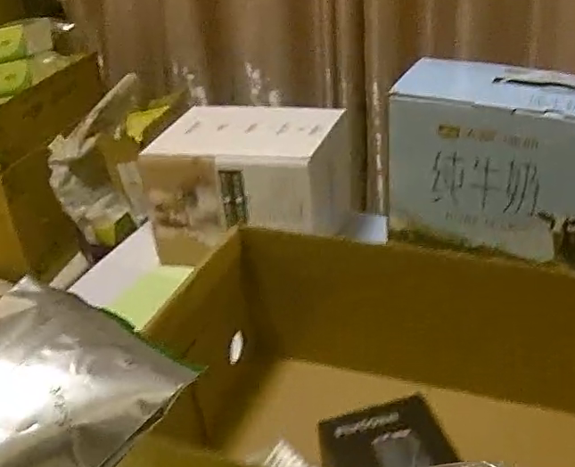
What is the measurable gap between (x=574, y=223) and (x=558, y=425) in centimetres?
17.3

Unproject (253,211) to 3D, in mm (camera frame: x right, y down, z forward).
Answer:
(-33, -22, 648)

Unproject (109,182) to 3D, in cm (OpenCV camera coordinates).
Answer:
(-34.9, -11.2, 128.5)

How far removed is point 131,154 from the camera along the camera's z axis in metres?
1.21

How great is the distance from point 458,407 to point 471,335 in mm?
63

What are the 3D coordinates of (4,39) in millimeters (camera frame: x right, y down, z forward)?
(-657, -480, 1417)

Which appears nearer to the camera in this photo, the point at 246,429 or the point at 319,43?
the point at 246,429

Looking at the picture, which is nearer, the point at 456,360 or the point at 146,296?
the point at 456,360

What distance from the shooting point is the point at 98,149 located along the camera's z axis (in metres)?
1.25

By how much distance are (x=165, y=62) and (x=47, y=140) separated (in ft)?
1.97

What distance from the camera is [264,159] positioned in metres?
0.62

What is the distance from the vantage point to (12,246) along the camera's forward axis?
4.128 feet

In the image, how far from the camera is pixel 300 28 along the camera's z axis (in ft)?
5.33

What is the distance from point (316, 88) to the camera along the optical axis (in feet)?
5.52

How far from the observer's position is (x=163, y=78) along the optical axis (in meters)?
1.83

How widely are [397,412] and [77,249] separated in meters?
1.11

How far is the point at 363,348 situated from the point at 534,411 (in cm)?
14.5

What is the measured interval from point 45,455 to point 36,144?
1199 millimetres

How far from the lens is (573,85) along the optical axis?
1.807 feet

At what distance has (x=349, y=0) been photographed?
1.45 m

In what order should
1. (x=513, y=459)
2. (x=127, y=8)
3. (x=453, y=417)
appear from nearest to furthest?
1. (x=513, y=459)
2. (x=453, y=417)
3. (x=127, y=8)

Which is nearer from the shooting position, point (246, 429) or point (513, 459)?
point (513, 459)

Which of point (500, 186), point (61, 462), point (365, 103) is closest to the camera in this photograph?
point (61, 462)
